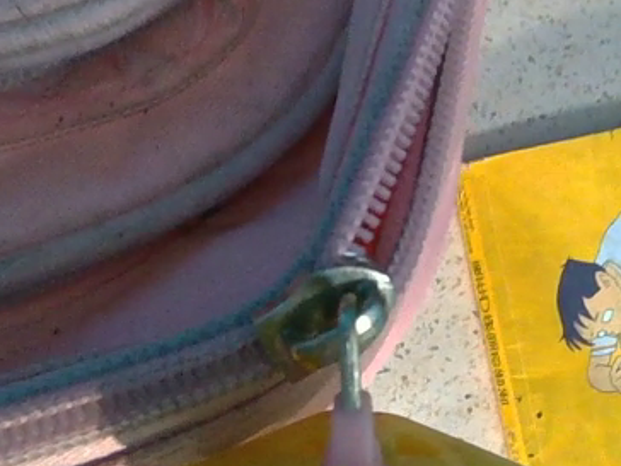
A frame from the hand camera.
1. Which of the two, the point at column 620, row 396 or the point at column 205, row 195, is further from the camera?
the point at column 620, row 396
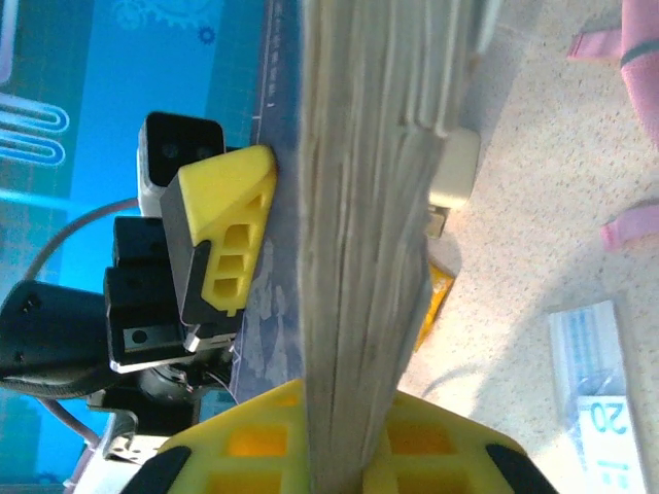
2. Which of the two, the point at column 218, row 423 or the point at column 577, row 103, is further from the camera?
the point at column 577, row 103
